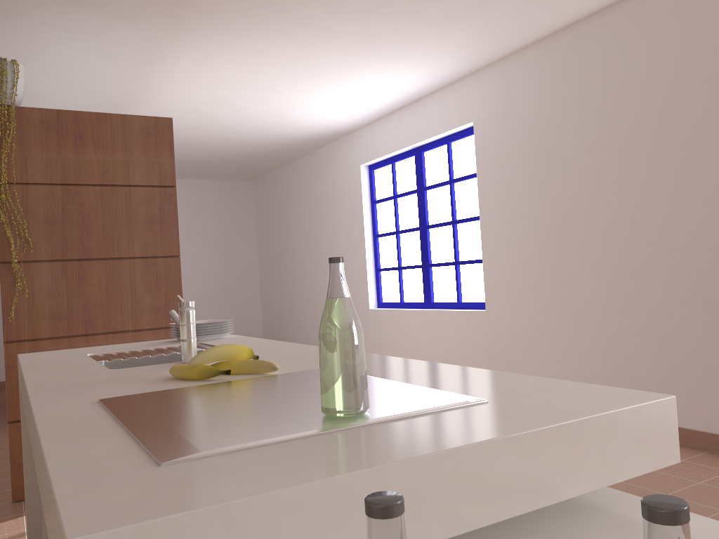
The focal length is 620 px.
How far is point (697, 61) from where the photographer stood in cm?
318

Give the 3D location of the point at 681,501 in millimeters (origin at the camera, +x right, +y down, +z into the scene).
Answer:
(163, 118, 315)

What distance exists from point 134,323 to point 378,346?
3.02 metres

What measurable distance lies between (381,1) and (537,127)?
1.41m

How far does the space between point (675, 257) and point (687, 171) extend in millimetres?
454

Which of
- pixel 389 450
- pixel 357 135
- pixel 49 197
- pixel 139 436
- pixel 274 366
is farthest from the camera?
pixel 357 135

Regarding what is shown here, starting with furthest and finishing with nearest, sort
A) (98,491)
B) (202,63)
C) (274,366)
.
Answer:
(202,63), (274,366), (98,491)

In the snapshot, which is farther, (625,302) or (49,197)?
(625,302)

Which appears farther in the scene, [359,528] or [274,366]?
[274,366]

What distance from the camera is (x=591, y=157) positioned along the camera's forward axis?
12.4 ft

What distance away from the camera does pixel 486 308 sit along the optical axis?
4668 mm

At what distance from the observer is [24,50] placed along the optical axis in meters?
3.72

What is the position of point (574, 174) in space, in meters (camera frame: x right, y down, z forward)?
(1.34, -0.60, 3.90)

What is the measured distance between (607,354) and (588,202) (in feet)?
3.04

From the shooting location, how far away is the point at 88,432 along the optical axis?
0.92 m

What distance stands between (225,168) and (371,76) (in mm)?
3600

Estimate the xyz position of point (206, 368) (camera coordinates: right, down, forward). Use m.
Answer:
(-0.34, 0.22, 1.37)

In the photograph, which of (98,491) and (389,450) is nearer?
(98,491)

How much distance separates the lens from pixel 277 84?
15.3ft

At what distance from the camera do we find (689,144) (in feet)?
10.6

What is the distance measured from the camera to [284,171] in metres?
7.83

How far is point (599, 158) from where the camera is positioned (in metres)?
3.73

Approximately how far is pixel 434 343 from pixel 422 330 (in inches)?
7.8
